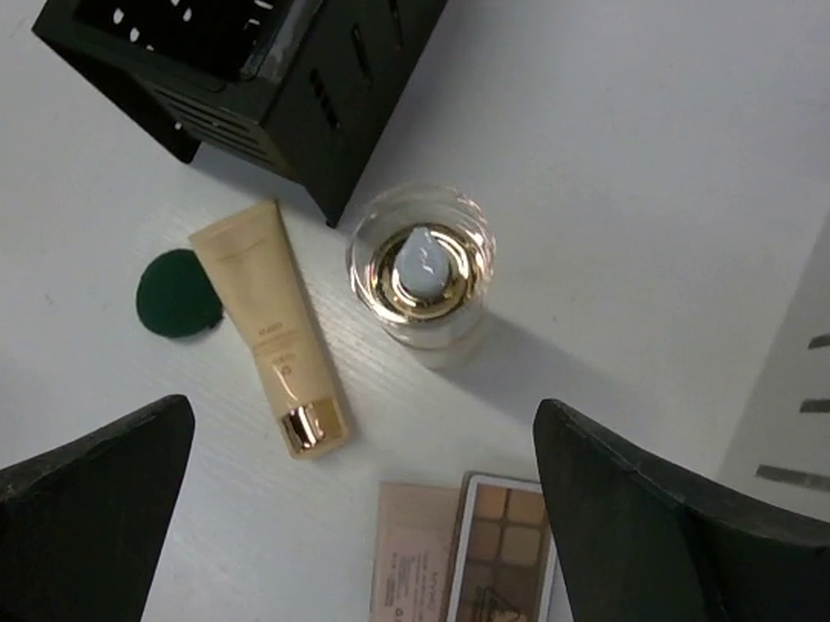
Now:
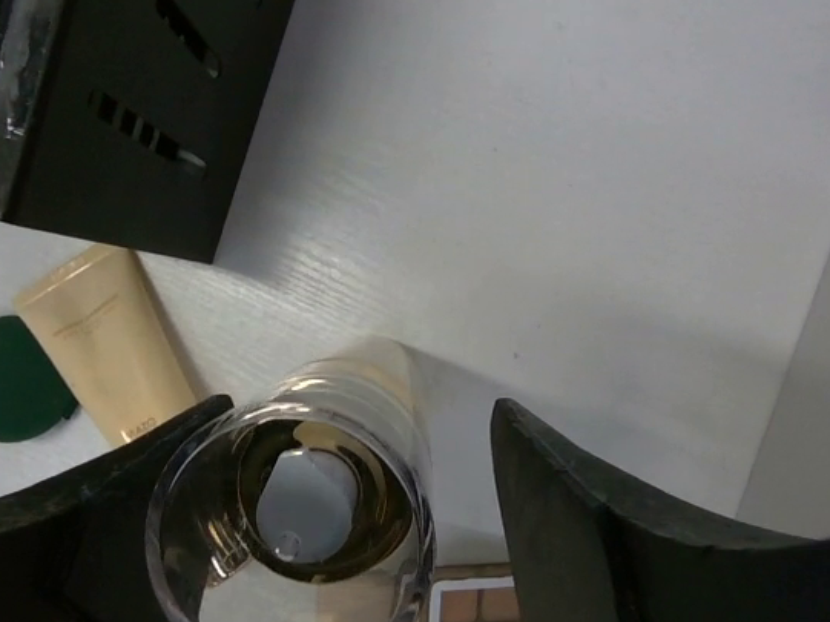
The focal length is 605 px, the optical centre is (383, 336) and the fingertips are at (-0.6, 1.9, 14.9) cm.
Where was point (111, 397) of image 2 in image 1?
[250, 307]
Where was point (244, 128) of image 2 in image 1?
[376, 129]
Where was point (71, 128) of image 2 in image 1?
[298, 85]
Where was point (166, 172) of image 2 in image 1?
[329, 139]
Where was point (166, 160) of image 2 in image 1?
[330, 129]
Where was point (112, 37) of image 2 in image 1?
[329, 41]
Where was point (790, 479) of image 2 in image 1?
[764, 422]
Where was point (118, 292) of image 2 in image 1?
[266, 238]
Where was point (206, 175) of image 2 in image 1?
[347, 153]
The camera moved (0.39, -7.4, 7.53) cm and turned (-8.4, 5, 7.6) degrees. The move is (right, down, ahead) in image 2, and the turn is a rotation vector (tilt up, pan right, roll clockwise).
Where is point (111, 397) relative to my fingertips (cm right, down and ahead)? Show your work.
In image 1: (250, 307)
Lens distortion: small
Without the rotation = (250, 307) rotated by (8.4, -5, -7.6) degrees = (182, 238)
Disparity in y = 238 - 397 = -159 px
Pixels from centre = 238 - 336 = -98 px
Depth = (focal length * move down - pixels from centre * move ahead) / disparity = (605 * (-7.4) - (-98) * 7.53) / (-159) = (-4477 - (-737.94)) / (-159) = -3739.06 / (-159) = 23.5 cm
Right of the camera = (x - centre x) * depth / focal length = (111 - 383) * 23.5 / 605 = -10.6 cm
Down from the camera = (y - centre y) * depth / focal length = (397 - 336) * 23.5 / 605 = 2.4 cm
Offset = (right, down, depth) - fingertips = (-10.6, 2.4, 23.5) - (-0.6, 1.9, 14.9) = (-10.0, 0.5, 8.6) cm
Between the fingers? no
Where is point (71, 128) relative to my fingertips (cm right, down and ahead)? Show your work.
In image 1: (298, 85)
Lens distortion: small
Without the rotation = (298, 85) rotated by (8.4, -5, -7.6) degrees = (193, -14)
Disparity in y = -14 - 128 = -142 px
Pixels from centre = -14 - 336 = -350 px
Depth = (focal length * move down - pixels from centre * move ahead) / disparity = (605 * (-7.4) - (-350) * 7.53) / (-142) = (-4477 - (-2635.5)) / (-142) = -1841.5 / (-142) = 13.0 cm
Right of the camera = (x - centre x) * depth / focal length = (71 - 383) * 13.0 / 605 = -6.7 cm
Down from the camera = (y - centre y) * depth / focal length = (128 - 336) * 13.0 / 605 = -4.5 cm
Offset = (right, down, depth) - fingertips = (-6.7, -4.5, 13.0) - (-0.6, 1.9, 14.9) = (-6.1, -6.4, -1.9) cm
Between the fingers? no
